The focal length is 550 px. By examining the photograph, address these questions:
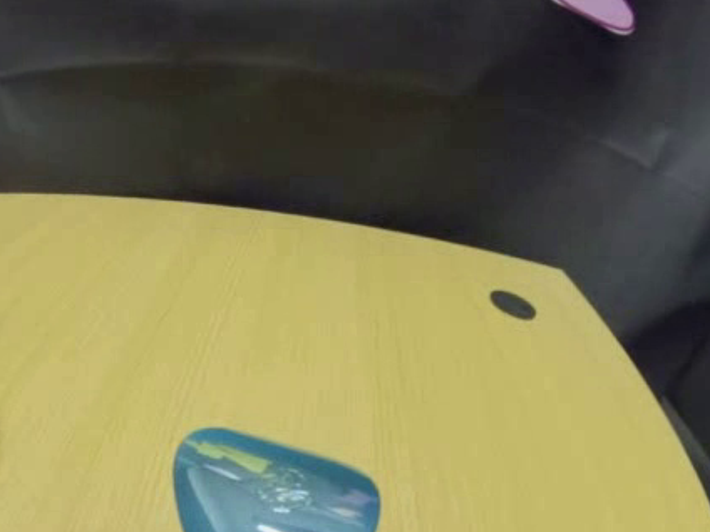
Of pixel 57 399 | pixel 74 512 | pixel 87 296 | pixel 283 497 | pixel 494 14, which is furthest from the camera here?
pixel 494 14

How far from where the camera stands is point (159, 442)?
1.059 ft

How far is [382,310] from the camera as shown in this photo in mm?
536

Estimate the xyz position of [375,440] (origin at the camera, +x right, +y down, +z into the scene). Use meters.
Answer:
(0.017, 0.136, 0.368)

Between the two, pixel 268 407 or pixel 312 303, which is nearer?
pixel 268 407

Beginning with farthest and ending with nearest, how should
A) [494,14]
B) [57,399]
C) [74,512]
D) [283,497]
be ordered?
[494,14]
[57,399]
[74,512]
[283,497]

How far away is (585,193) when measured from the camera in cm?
77.0

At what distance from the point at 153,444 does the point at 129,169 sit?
1.712 feet

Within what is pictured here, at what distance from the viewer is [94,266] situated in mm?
518

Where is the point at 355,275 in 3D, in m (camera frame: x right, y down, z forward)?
(0.001, 0.010, 0.590)

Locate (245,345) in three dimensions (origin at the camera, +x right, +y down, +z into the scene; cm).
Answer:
(-8.9, 7.2, 44.0)

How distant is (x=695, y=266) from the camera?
84.6cm

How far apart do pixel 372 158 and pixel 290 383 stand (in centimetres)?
42.7

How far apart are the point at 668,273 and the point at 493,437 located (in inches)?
25.58

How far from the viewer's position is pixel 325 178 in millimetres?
744

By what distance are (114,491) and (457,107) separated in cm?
64.1

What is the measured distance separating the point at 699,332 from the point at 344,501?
3.527 feet

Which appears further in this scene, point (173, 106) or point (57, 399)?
point (173, 106)

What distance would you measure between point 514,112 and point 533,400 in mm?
451

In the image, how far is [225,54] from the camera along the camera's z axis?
648 millimetres

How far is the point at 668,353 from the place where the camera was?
3.097 ft

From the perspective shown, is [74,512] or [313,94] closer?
[74,512]

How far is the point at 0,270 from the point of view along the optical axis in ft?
1.592
